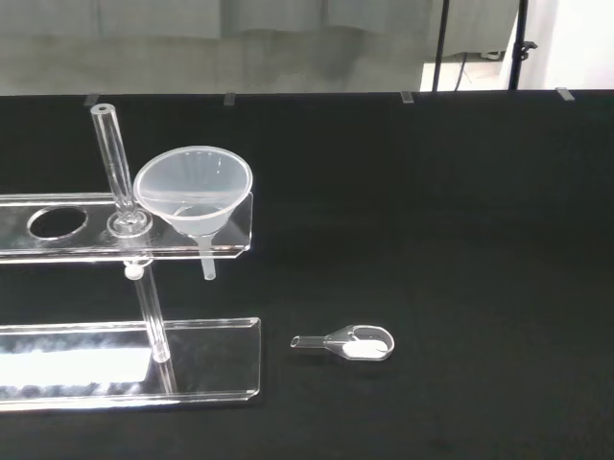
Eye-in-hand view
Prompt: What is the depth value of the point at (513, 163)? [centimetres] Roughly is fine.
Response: I'd estimate 88 cm.

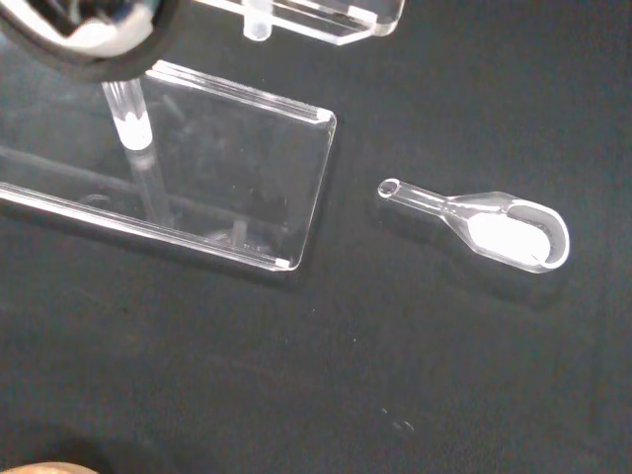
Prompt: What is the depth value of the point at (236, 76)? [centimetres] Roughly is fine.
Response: I'd estimate 34 cm.

